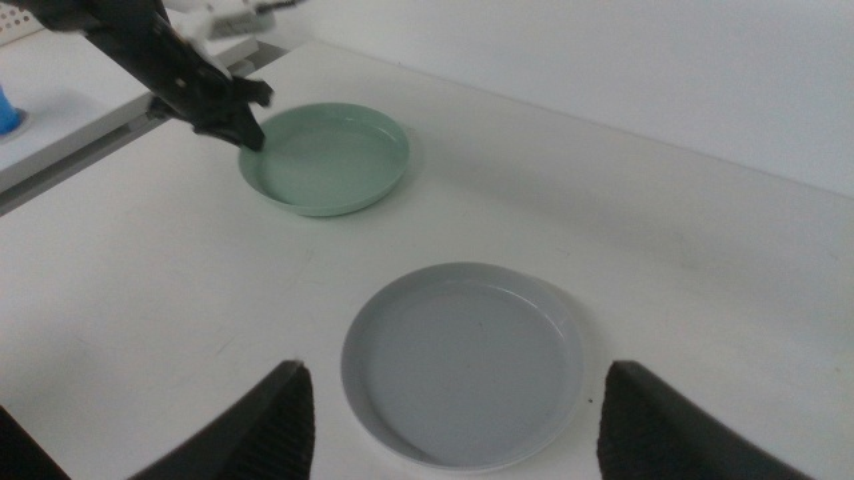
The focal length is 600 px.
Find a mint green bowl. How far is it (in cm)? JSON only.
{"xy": [324, 159], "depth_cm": 69.2}
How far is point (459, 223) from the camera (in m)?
0.597
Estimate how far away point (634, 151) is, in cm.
65.1
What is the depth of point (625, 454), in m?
0.105
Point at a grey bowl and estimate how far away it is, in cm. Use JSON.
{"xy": [462, 366], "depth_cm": 47.2}
